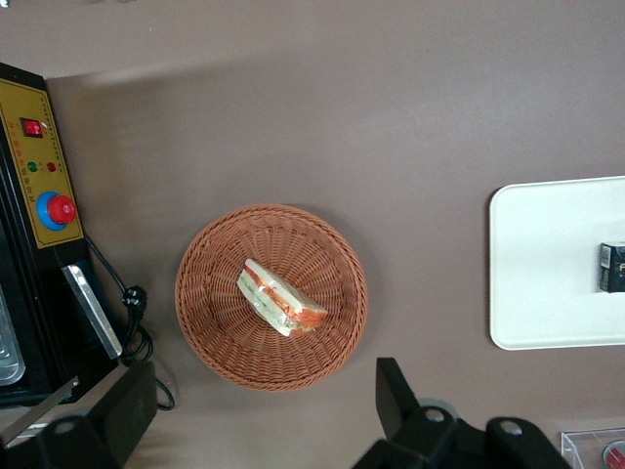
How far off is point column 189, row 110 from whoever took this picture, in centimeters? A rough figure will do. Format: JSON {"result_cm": 58}
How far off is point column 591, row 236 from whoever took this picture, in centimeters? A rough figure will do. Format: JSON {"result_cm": 58}
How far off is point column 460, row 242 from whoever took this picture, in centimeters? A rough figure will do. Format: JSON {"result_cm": 59}
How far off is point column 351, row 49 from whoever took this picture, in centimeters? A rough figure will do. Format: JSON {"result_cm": 55}
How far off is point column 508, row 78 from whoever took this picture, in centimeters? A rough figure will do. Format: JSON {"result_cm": 55}
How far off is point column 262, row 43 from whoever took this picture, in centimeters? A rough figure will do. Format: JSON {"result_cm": 56}
